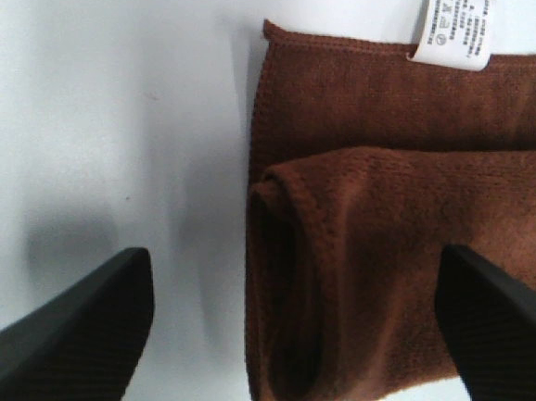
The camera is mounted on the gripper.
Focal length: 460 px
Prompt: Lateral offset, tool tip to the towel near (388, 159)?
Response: right by 26 mm

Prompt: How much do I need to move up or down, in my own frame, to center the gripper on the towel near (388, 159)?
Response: up by 28 mm

